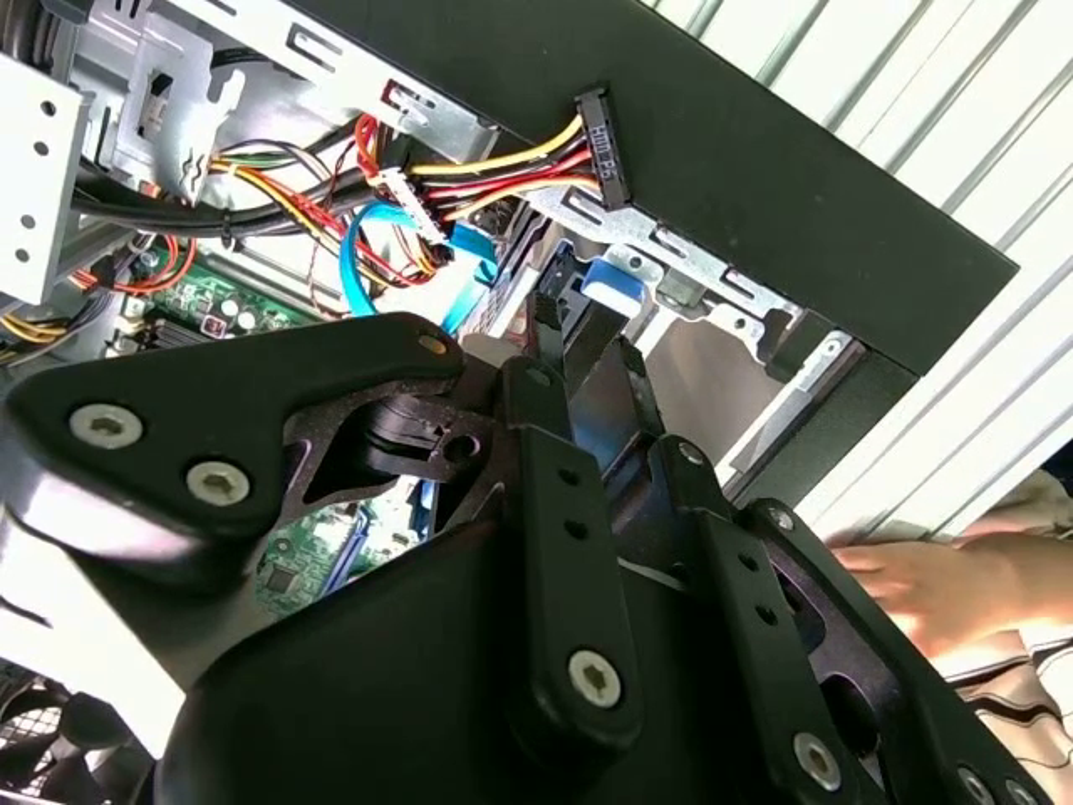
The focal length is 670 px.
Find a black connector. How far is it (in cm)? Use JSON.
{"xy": [599, 143], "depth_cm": 13.5}
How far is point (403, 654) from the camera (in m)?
0.067
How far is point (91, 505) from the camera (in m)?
0.063
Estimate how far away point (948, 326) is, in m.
0.173
